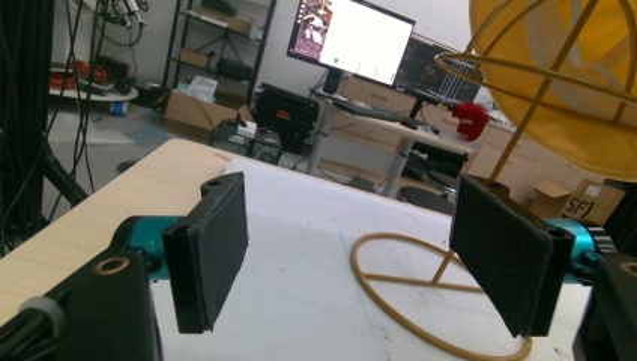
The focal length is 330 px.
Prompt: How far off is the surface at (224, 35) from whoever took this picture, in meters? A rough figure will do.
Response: roughly 3.11 meters

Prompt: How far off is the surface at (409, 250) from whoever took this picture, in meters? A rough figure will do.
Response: roughly 0.34 meters

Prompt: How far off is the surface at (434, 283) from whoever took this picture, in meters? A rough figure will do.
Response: roughly 0.28 meters

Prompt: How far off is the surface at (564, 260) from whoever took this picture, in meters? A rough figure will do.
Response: roughly 0.07 meters

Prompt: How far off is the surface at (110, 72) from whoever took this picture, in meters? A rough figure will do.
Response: roughly 2.68 meters

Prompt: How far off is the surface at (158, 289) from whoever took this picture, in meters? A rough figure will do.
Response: roughly 0.19 meters

